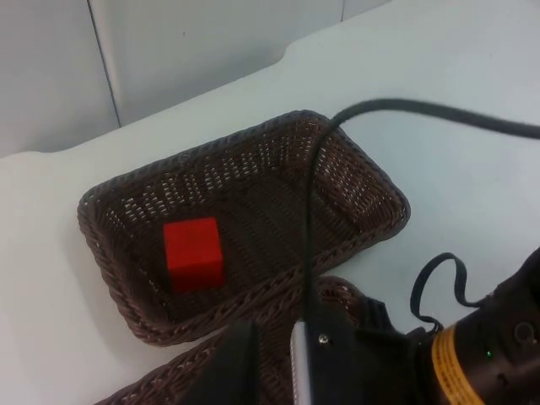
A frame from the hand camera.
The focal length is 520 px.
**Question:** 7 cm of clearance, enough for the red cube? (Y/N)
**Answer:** Y

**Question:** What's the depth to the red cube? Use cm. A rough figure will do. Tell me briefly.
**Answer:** It's roughly 47 cm from the lens.

